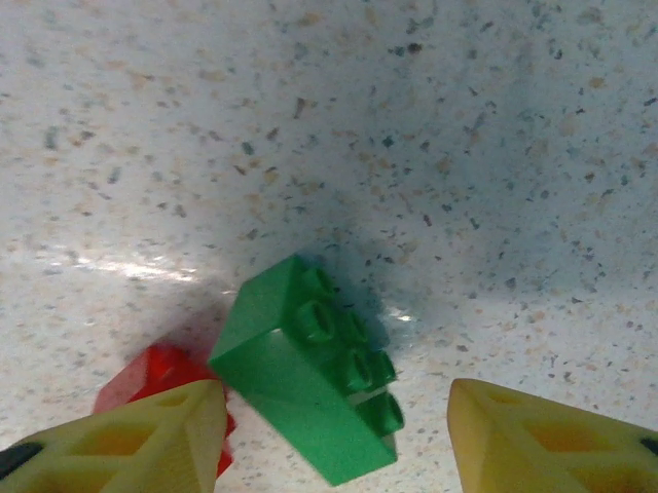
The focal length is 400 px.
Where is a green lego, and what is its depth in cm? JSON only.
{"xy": [291, 351], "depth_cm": 8.2}
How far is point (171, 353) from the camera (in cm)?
11.7
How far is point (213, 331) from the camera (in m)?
0.12
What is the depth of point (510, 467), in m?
0.06
